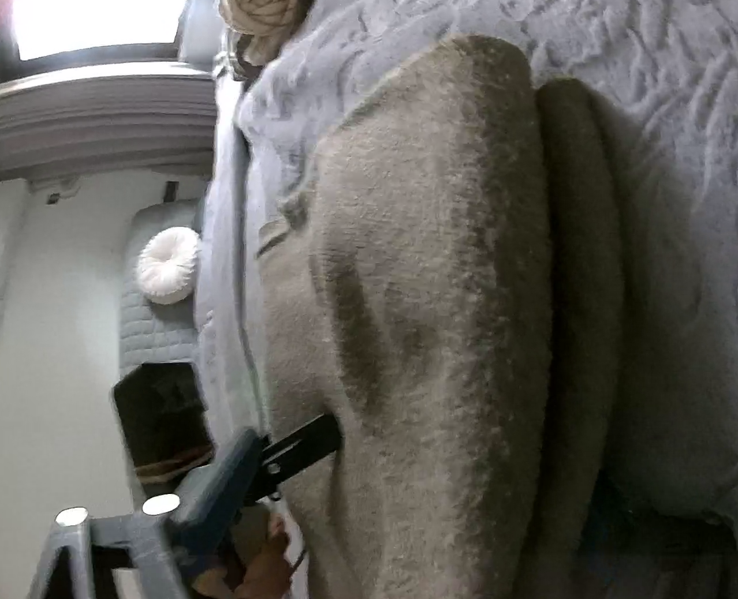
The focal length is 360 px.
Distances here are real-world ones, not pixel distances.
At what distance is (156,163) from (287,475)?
7.850 feet

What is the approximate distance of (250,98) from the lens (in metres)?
0.313

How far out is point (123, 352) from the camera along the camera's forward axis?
1.355 meters

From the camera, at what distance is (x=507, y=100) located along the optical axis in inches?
2.21

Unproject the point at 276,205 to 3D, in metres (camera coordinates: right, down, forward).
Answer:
(-0.077, -0.079, 0.282)

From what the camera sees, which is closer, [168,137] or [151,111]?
[151,111]

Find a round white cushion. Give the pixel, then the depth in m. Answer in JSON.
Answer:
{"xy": [169, 272], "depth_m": 1.415}

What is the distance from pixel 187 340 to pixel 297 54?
1.514 meters

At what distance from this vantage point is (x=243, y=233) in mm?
570

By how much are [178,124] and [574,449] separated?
87.32 inches

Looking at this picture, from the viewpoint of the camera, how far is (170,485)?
0.542 ft

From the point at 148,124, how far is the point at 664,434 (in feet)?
7.369

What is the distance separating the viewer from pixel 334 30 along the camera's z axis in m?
0.157

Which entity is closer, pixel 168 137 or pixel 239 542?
pixel 239 542

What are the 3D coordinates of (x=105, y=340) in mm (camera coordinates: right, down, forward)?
(-1345, 166, 1429)

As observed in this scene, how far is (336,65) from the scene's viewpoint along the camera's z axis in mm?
151

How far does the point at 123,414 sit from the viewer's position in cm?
17.1

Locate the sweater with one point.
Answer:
(447, 316)
